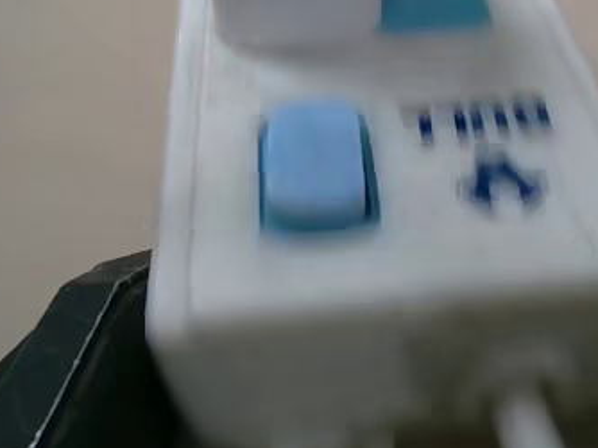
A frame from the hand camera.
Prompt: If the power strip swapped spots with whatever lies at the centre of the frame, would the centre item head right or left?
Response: right

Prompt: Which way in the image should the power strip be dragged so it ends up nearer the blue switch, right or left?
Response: left

